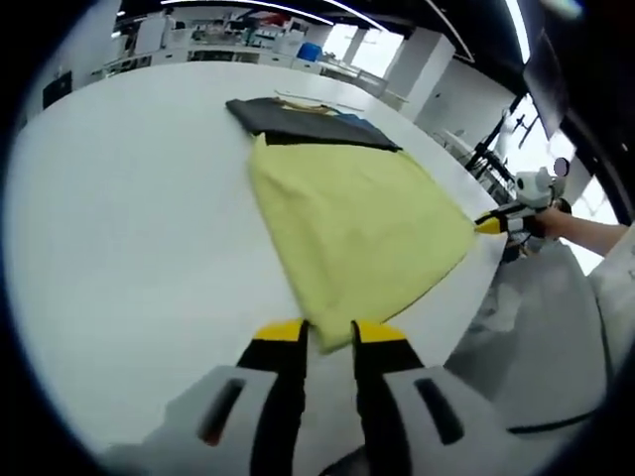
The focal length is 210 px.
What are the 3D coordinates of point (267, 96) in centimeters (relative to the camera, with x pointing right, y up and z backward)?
(-13.4, 30.8, -38.8)

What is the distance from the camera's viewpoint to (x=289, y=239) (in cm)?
16.5

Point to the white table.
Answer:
(129,218)

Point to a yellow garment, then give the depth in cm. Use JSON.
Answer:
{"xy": [346, 218], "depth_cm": 20.4}

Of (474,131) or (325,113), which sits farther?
(474,131)

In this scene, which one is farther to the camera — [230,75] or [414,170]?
[230,75]

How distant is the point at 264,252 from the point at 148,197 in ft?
0.402

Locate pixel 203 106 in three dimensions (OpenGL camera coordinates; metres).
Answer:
(-0.216, 0.222, -0.272)

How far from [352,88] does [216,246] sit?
114.7 cm

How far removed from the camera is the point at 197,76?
397 mm

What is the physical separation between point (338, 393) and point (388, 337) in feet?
0.183

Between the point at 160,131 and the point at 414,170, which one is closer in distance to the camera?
the point at 160,131

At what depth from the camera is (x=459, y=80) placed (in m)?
3.258

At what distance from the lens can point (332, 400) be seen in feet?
0.321

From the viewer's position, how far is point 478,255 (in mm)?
281

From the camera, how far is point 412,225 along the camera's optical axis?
0.245m

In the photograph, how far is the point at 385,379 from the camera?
0.188 ft

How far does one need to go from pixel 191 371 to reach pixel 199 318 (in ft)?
0.112

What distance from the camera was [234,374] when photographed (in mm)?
58

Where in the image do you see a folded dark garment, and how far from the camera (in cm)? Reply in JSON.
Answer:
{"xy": [298, 124], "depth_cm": 29.6}
